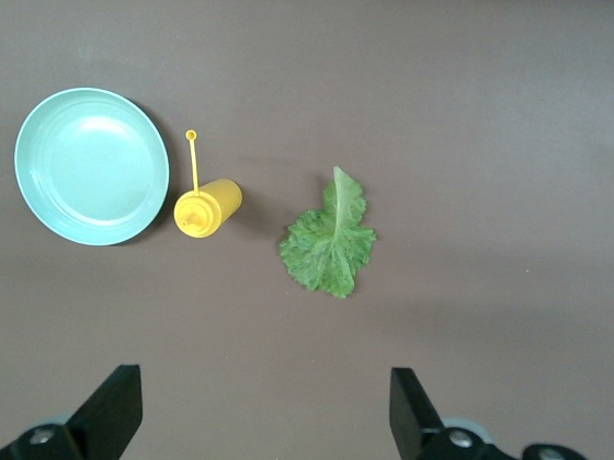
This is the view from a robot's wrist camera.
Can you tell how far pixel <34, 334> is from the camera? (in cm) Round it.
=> 60
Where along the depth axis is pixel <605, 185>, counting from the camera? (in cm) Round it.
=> 55
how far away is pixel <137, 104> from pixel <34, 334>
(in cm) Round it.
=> 37
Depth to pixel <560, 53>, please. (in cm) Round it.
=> 51
